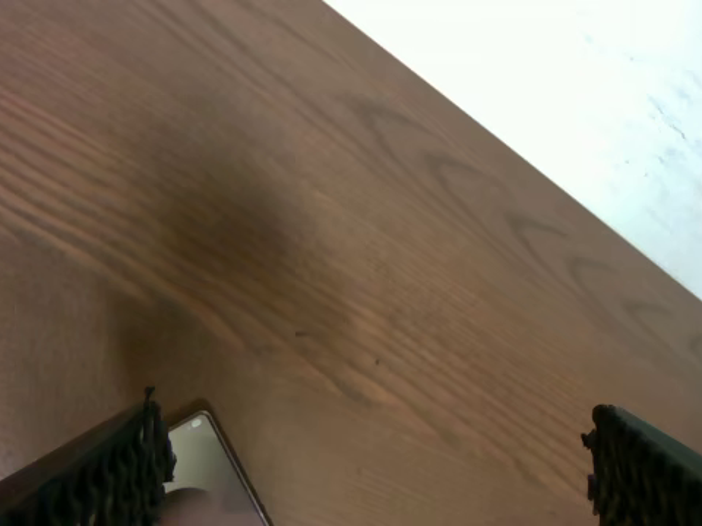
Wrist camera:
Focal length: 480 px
Before grasping the phone, what lateral and vertical alignment move is needed? In cm, please. A rough figure will do.
Left: 10 cm, down: 15 cm
How far in front of the end effector tip, along its axis, is the phone? In cm, please. A rough figure will do.
Approximately 10 cm
